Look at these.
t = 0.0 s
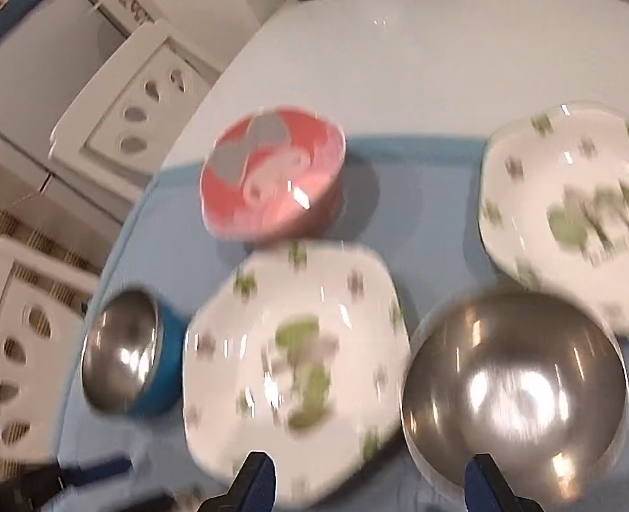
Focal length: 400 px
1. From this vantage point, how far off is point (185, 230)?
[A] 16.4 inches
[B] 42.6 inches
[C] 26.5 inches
[A]
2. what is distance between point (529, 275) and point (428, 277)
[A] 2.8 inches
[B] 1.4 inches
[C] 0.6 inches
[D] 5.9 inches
[A]
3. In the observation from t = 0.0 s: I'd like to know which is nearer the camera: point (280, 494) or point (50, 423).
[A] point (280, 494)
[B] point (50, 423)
[A]
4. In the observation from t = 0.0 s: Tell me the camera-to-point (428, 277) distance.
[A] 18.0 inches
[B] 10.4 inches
[B]
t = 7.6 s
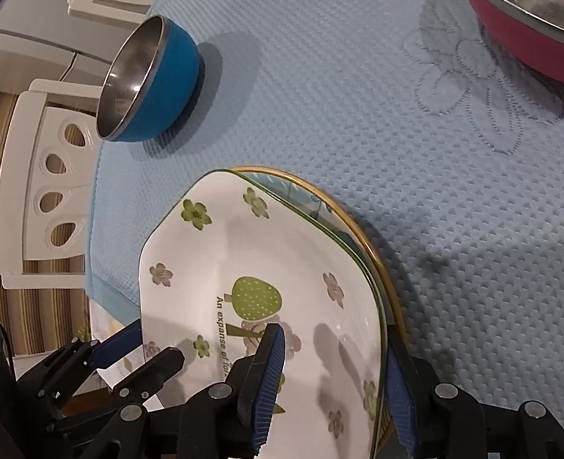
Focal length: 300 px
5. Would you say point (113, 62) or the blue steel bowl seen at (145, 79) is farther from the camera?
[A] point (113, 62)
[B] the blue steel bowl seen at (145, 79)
[A]
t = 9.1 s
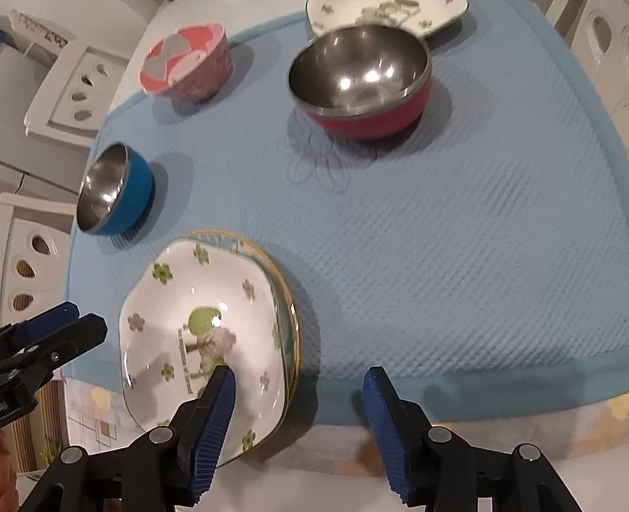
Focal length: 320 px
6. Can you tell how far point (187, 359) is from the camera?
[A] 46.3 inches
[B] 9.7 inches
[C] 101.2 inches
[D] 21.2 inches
[B]
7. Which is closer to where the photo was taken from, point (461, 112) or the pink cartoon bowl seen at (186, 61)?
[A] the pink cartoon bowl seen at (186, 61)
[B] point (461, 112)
[B]
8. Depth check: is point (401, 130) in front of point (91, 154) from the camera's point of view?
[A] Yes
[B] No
[A]
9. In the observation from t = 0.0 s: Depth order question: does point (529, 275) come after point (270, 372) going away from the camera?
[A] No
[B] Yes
[A]
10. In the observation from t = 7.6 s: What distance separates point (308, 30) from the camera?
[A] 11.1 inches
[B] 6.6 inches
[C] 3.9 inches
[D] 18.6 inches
[B]
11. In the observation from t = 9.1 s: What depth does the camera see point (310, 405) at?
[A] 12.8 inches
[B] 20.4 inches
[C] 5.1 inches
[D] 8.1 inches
[D]
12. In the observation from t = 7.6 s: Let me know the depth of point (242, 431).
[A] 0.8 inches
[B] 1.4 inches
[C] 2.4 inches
[C]
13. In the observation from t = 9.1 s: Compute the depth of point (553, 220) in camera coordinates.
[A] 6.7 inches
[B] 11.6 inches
[A]
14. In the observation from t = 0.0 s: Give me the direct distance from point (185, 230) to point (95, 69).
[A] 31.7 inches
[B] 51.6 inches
[A]
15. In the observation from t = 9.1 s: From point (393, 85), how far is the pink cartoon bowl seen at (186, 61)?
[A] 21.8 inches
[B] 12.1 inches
[B]
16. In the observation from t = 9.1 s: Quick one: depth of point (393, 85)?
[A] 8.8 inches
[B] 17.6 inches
[A]
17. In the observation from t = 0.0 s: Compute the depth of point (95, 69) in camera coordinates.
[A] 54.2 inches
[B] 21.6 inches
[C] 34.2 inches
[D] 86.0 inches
[C]
